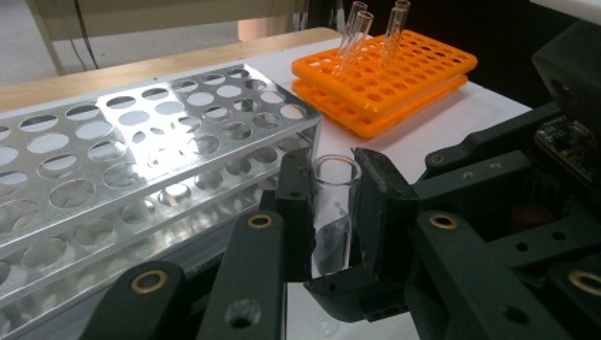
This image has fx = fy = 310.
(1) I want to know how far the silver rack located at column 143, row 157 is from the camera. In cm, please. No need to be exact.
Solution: It's about 17 centimeters away.
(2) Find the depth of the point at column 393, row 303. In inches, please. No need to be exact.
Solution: The camera is 4 inches from the point at column 393, row 303.
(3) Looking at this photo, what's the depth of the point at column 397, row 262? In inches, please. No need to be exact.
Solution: Somewhere near 3 inches.
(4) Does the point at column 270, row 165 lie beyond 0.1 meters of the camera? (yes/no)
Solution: Yes.
